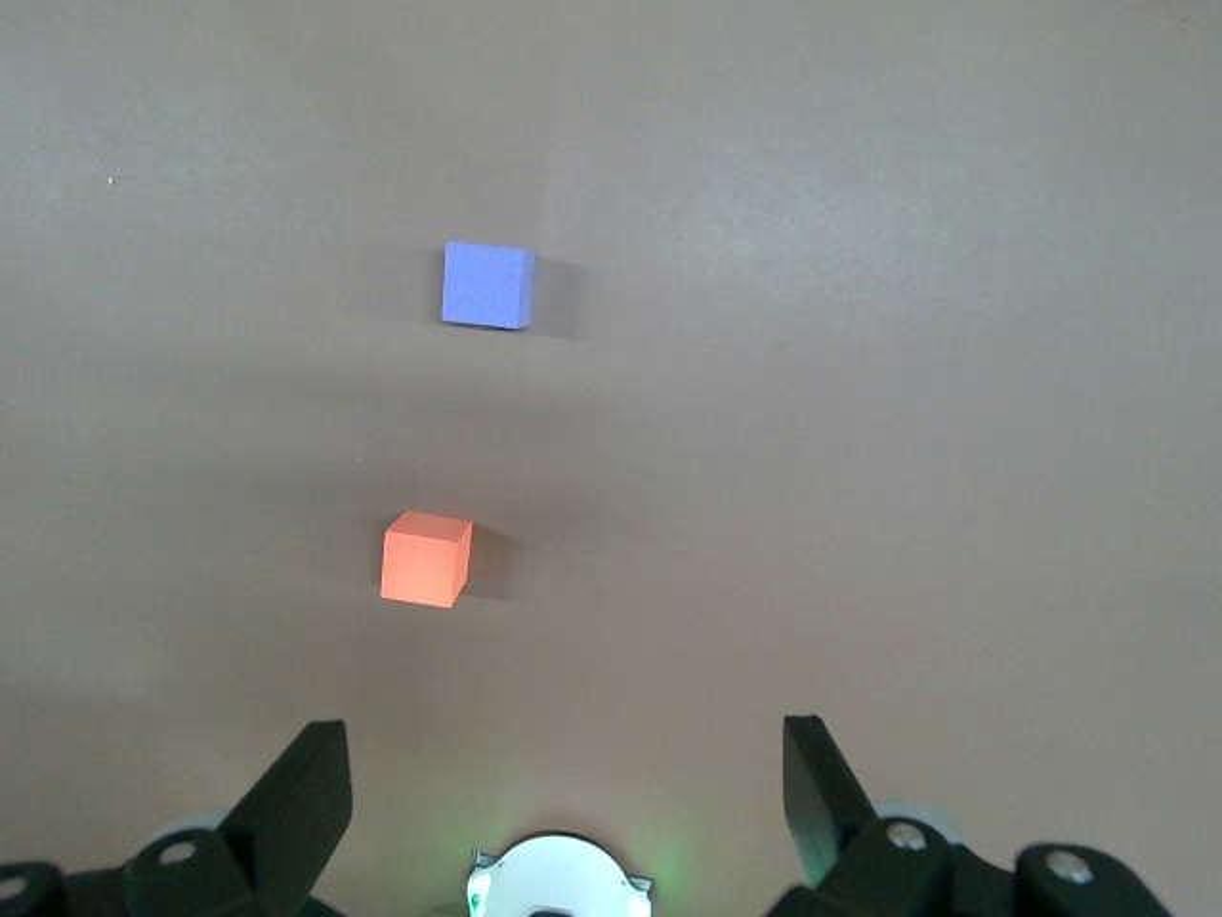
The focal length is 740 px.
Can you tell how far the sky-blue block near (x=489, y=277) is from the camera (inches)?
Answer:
22.1 in
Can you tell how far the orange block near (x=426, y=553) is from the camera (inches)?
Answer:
24.5 in
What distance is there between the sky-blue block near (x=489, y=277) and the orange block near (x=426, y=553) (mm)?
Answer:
234 mm
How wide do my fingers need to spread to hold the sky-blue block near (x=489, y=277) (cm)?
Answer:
6.7 cm
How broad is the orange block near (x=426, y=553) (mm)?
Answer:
70 mm
